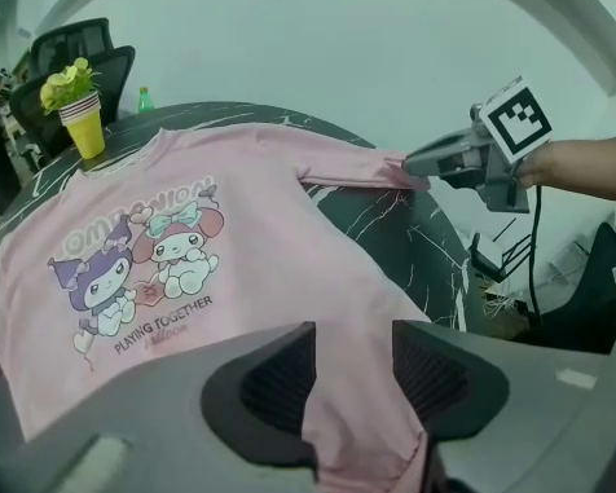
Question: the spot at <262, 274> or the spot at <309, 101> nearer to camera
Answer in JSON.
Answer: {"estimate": "spot at <262, 274>"}

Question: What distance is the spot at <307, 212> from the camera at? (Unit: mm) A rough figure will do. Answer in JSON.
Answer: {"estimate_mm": 203}

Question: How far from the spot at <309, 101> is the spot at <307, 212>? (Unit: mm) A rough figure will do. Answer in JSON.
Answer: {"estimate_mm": 676}

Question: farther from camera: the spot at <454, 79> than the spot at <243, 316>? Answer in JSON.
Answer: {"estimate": true}

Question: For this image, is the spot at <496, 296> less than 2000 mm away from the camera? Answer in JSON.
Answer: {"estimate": true}

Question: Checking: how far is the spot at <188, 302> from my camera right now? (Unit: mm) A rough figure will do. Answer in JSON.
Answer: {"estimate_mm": 151}

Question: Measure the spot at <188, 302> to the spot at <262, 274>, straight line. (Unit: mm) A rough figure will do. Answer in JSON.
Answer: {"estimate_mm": 64}

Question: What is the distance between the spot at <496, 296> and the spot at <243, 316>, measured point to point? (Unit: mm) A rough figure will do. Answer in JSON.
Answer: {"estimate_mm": 1487}

